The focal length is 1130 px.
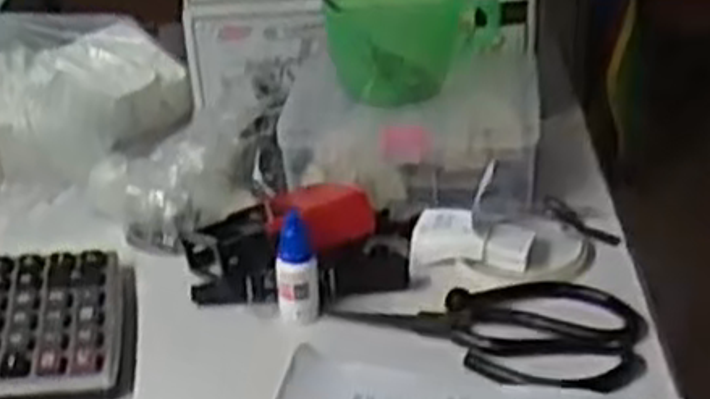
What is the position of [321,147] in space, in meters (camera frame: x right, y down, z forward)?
(-0.024, -0.037, 0.810)

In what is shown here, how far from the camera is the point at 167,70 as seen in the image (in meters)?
0.932

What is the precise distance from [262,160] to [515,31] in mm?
221

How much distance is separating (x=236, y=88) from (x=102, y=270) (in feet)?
0.797

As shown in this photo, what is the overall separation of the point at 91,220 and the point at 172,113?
0.190 metres

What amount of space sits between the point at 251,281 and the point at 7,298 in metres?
0.157

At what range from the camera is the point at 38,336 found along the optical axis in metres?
0.666

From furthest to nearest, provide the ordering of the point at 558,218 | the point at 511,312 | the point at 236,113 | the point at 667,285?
the point at 667,285 → the point at 236,113 → the point at 558,218 → the point at 511,312

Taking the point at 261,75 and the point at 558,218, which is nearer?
the point at 558,218

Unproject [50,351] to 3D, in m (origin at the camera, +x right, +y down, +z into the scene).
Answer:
(-0.179, 0.090, 0.654)

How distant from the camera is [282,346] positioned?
2.280 feet

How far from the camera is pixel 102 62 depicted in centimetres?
90.9

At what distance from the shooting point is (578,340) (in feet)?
2.193

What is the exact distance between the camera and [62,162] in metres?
0.844

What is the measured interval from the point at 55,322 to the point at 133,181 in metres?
0.159

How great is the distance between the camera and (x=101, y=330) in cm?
67.6

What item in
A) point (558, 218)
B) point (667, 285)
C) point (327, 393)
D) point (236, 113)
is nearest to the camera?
point (327, 393)

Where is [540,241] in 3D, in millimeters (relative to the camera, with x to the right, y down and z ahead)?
(124, 29, 781)

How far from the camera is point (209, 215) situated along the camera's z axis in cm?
83.1

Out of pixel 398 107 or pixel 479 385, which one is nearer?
pixel 479 385

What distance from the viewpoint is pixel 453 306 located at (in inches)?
27.42

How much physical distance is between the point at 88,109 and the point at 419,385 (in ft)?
1.150
